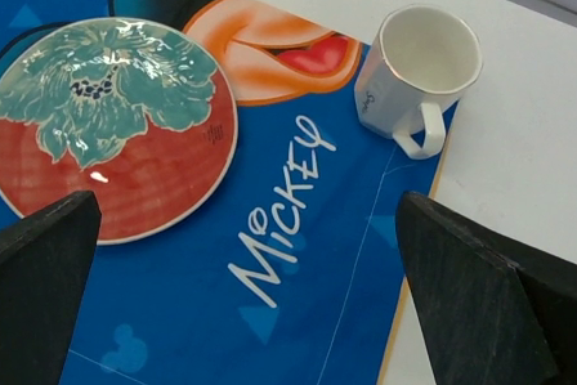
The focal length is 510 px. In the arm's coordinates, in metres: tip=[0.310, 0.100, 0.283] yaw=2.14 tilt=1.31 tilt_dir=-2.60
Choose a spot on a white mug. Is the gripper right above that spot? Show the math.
White mug: at (424, 61)
Going straight down, the gripper lands at: (217, 311)
Offset right in the picture ≈ 0.173 m
Offset up in the picture ≈ 0.199 m
Picture right, in the arm's axes = (cos(yaw), sin(yaw)) = (cos(2.14), sin(2.14)) = (-0.539, 0.842)
Picture up, in the arm's axes = (-sin(yaw), cos(yaw)) = (-0.842, -0.539)
Move = offset right × picture right + offset up × picture up = 0.173 × (-0.539, 0.842) + 0.199 × (-0.842, -0.539) = (-0.261, 0.038) m
New position = tip + move = (0.310, 0.100) + (-0.261, 0.038) = (0.049, 0.138) m
Distance to move = √((-0.261)² + 0.038²) = 0.264 m
Lined up (within 0.02 m)? 0.264 ≥ 0.02, so no
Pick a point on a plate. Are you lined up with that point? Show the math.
Plate: at (115, 107)
Going straight down, the gripper lands at: (217, 311)
Offset right in the picture ≈ -0.096 m
Offset up in the picture ≈ 0.174 m
Picture right, in the arm's axes = (cos(yaw), sin(yaw)) = (cos(2.14), sin(2.14)) = (-0.539, 0.842)
Picture up, in the arm's axes = (-sin(yaw), cos(yaw)) = (-0.842, -0.539)
Move = offset right × picture right + offset up × picture up = -0.096 × (-0.539, 0.842) + 0.174 × (-0.842, -0.539) = (-0.095, -0.175) m
New position = tip + move = (0.310, 0.100) + (-0.095, -0.175) = (0.215, -0.075) m
Distance to move = √((-0.095)² + (-0.175)²) = 0.199 m
Lined up (within 0.02 m)? 0.199 ≥ 0.02, so no
